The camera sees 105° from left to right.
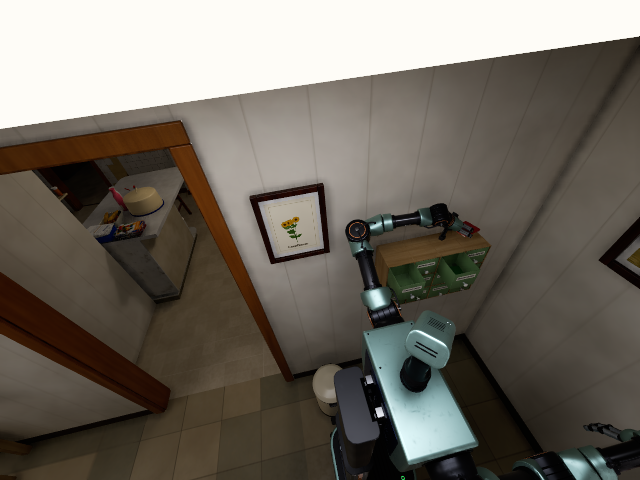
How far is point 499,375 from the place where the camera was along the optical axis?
183.3cm

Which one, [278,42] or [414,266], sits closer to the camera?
[278,42]

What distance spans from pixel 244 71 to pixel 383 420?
82.2cm

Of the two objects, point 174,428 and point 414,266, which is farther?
point 174,428

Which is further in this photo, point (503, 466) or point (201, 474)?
point (201, 474)

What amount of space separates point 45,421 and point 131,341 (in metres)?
0.68

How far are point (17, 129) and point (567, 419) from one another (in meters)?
2.62

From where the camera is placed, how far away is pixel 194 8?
0.281 ft

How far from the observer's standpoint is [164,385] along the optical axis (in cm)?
206.2

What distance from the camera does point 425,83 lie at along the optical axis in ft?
2.59

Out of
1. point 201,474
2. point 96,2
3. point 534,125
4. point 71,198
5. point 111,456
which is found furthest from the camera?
point 71,198

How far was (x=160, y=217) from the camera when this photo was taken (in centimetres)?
246.9

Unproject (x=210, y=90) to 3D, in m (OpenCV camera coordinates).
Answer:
(-0.047, -0.064, 0.107)

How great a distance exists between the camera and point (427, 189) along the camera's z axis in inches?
42.00

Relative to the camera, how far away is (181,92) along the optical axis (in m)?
0.10

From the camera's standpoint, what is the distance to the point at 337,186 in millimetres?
972

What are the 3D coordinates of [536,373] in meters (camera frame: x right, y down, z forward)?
(1.313, 0.810, 1.508)

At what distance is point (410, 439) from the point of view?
1.846 feet

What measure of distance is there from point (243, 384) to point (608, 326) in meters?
2.32

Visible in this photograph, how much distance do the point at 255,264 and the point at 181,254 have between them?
2.34 m

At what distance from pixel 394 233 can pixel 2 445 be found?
301.5 centimetres

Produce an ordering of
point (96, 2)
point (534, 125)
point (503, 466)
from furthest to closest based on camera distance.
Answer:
1. point (503, 466)
2. point (534, 125)
3. point (96, 2)

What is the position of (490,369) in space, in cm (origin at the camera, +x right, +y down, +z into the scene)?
(131.6, 100.0, 191.9)
